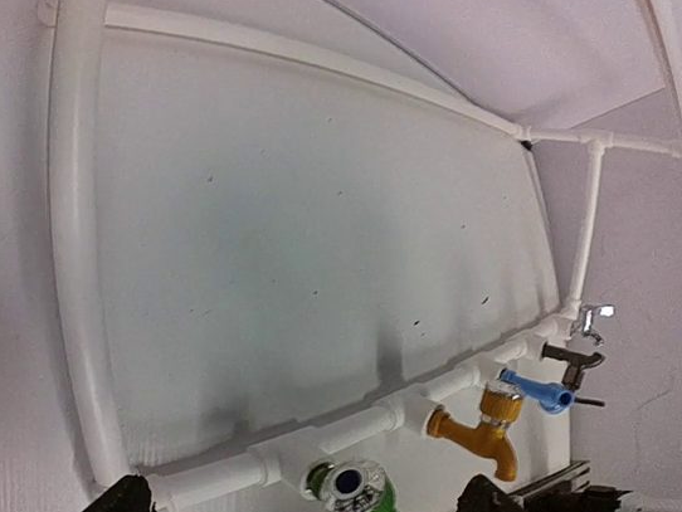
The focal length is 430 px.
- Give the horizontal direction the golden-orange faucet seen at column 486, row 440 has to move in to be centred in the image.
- Left
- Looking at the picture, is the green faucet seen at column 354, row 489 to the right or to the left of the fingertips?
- Right
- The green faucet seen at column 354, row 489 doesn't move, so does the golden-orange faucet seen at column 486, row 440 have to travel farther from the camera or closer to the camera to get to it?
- Closer
